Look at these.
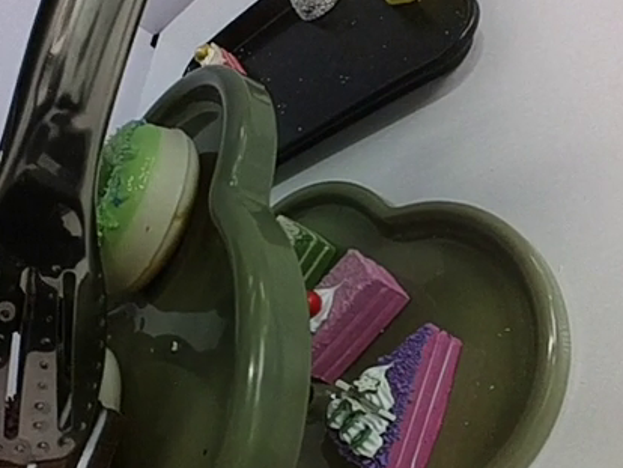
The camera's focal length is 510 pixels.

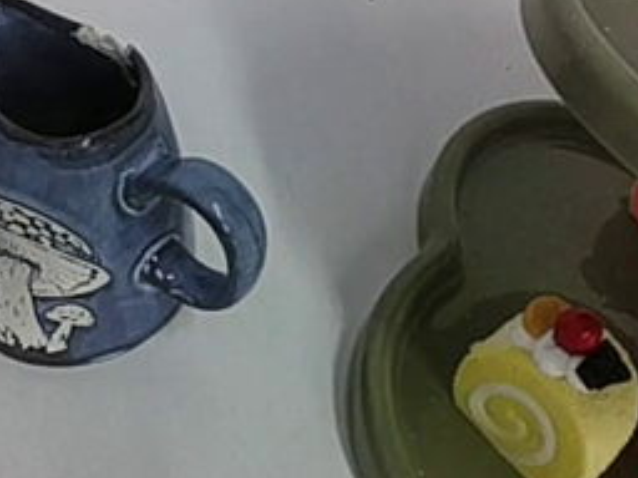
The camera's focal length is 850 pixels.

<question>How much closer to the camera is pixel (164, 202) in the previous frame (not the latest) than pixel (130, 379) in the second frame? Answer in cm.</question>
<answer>10.9cm</answer>
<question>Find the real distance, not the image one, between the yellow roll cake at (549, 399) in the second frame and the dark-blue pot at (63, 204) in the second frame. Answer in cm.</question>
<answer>approx. 15.4cm</answer>
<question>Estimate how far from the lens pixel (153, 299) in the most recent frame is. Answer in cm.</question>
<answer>approx. 27.2cm</answer>
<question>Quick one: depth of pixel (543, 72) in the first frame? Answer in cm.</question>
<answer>approx. 26.4cm</answer>
